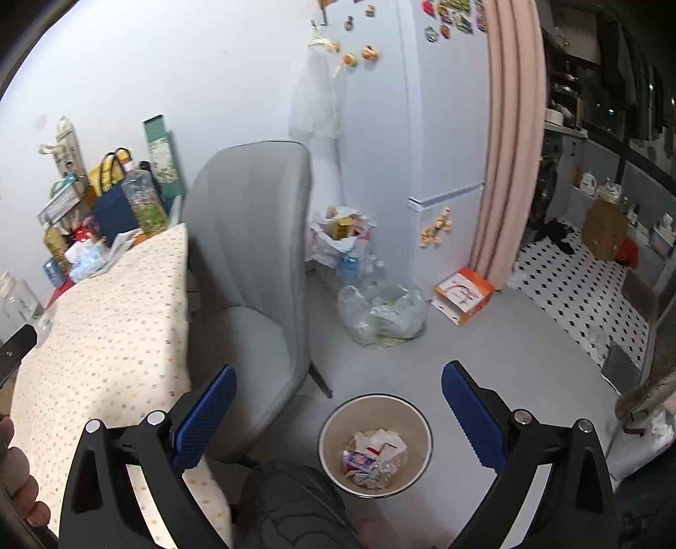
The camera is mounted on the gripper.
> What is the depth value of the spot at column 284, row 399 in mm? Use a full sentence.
Along the camera's viewing axis, the spot at column 284, row 399 is 563 mm out.
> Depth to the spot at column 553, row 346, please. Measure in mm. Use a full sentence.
The estimated depth of the spot at column 553, row 346 from the camera is 944 mm.
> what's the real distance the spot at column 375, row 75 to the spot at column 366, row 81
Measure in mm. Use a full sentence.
A string stretched from the spot at column 375, row 75 to the spot at column 366, row 81 would measure 56 mm.
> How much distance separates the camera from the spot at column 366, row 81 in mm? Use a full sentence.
Looking through the camera, the spot at column 366, row 81 is about 696 mm away.
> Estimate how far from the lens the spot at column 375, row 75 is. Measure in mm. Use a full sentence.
The spot at column 375, row 75 is at a depth of 648 mm.
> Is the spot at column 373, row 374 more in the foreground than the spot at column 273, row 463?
No
